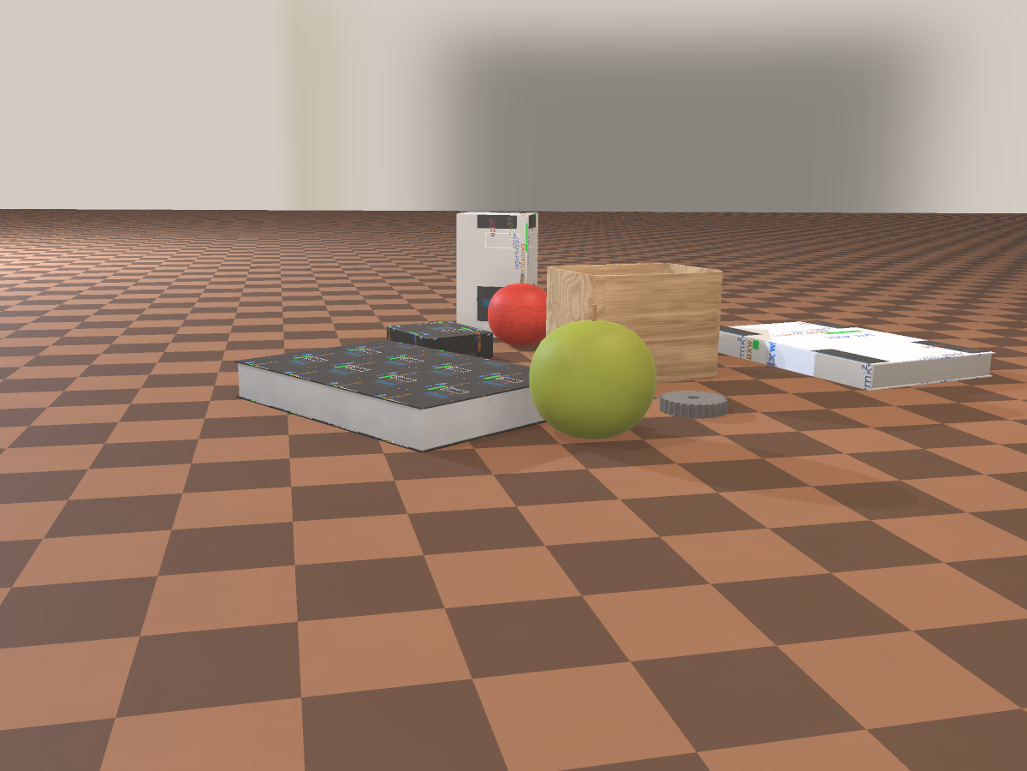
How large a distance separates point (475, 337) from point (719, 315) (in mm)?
209

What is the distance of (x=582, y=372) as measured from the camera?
576mm

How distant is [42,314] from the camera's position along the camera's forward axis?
44.78 inches

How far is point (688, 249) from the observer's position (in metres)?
2.393

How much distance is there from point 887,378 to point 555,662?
0.543 m

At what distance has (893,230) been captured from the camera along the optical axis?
11.592 feet

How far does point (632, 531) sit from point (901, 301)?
1051 millimetres

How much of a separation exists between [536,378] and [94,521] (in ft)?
0.863

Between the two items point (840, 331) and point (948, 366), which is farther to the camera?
point (840, 331)

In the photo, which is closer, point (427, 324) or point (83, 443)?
point (83, 443)

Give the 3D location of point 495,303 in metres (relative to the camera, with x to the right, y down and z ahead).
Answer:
(-0.018, -0.079, 0.936)

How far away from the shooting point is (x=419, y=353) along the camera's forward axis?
754 mm

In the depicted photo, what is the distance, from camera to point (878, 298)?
140.1 centimetres

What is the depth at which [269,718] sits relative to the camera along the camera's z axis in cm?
29.2

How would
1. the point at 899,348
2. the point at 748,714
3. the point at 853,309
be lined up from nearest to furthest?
1. the point at 748,714
2. the point at 899,348
3. the point at 853,309

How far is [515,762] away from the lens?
271mm

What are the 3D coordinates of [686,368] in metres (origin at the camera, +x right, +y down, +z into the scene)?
(0.143, -0.014, 0.797)
